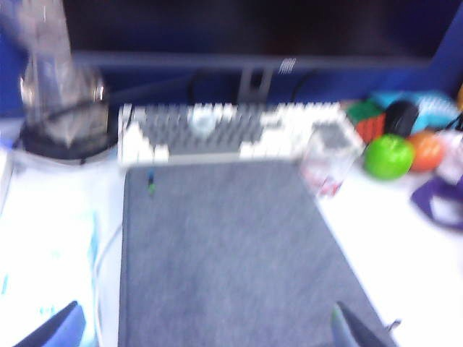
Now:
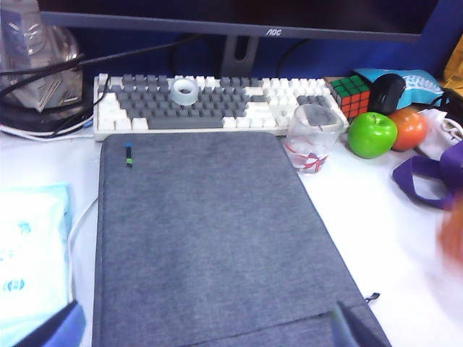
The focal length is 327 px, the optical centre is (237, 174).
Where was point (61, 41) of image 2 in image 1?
[89, 76]
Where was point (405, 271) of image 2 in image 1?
[427, 296]
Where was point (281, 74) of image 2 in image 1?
[296, 99]
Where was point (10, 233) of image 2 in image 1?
[42, 258]
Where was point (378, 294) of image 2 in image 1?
[399, 322]
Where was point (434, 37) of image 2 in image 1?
[447, 60]
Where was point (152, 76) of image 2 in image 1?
[173, 105]
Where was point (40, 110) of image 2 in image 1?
[69, 140]
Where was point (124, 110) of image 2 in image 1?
[146, 139]
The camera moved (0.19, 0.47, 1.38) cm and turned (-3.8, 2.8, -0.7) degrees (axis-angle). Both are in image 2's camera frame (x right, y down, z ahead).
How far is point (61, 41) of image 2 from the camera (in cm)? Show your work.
In image 1: (89, 76)
Lens distortion: small
Corrected for the turn = (89, 76) rotated by (3.8, -2.8, 0.7) degrees = (67, 47)
Disparity in x = 67 - 61 = 6 px, too small to triangulate
Estimated depth ≈ 45.6 cm
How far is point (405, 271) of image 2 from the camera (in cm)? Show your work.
In image 1: (427, 296)
Lens distortion: small
Corrected for the turn = (427, 296) rotated by (3.8, -2.8, 0.7) degrees = (401, 271)
Disparity in x = 401 - 405 = -4 px, too small to triangulate
Estimated depth ≈ 42.9 cm
